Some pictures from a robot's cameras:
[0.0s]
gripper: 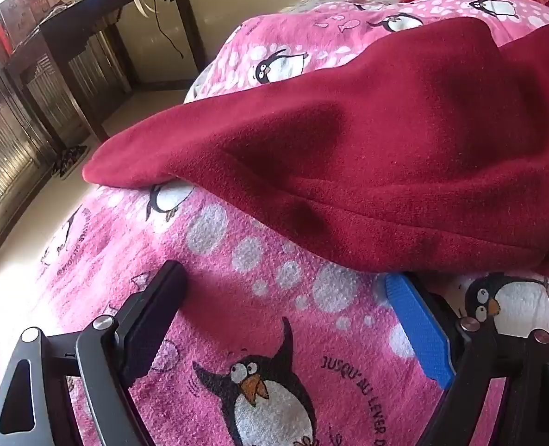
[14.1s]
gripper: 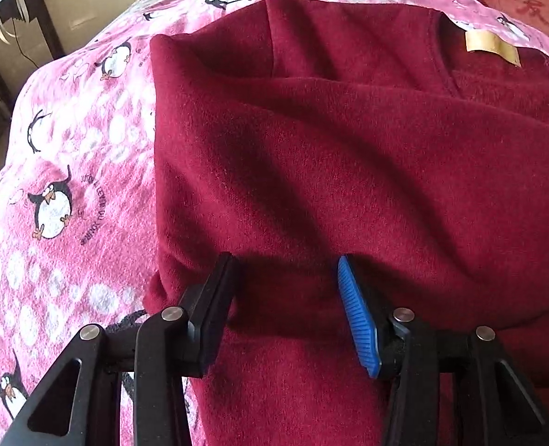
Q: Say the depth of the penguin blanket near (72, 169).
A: 165 millimeters
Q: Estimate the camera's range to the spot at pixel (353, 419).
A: 91 millimeters
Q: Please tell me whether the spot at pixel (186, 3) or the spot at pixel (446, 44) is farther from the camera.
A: the spot at pixel (186, 3)
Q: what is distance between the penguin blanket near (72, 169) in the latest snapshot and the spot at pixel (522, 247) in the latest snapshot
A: 280 millimeters
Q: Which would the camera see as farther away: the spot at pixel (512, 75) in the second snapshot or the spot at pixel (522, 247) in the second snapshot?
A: the spot at pixel (512, 75) in the second snapshot
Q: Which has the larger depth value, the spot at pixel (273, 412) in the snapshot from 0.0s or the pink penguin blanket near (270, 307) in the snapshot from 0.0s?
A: the pink penguin blanket near (270, 307) in the snapshot from 0.0s
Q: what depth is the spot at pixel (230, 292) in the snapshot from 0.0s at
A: 112 millimeters
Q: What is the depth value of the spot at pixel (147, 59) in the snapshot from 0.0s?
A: 1618 millimeters
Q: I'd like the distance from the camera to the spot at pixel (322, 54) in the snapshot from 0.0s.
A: 205 millimeters
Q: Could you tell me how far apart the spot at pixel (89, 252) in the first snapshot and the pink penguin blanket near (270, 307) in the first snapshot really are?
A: 119 millimeters
